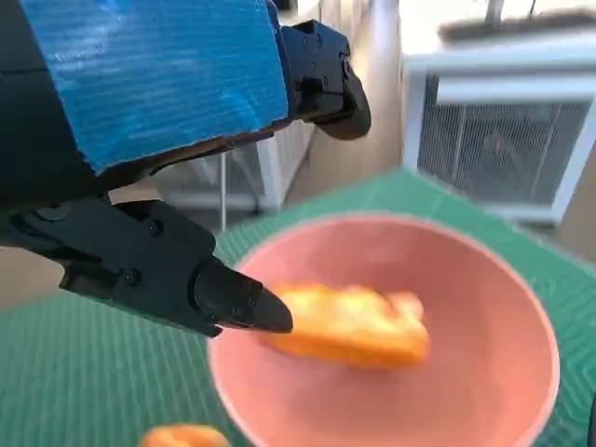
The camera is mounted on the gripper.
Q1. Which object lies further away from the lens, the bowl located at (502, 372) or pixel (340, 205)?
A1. pixel (340, 205)

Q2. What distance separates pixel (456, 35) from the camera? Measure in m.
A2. 0.914 m

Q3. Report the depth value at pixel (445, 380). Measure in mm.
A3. 239 mm

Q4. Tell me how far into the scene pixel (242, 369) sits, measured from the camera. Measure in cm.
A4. 21.4 cm

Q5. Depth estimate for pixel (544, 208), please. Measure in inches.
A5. 43.9 in

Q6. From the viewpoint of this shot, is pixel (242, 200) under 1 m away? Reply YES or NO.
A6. NO

